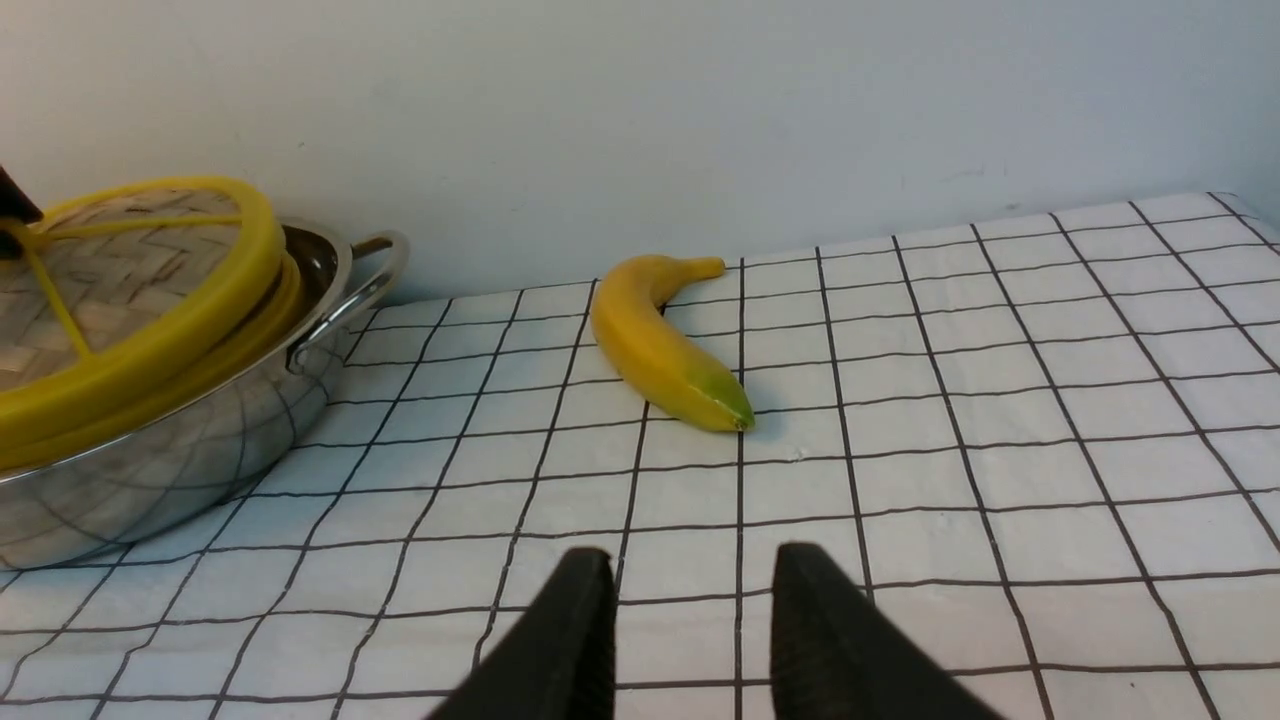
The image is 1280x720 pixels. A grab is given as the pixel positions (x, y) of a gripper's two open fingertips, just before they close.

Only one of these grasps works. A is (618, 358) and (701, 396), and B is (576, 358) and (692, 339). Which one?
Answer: B

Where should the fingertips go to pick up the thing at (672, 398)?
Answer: [[568, 369], [711, 343]]

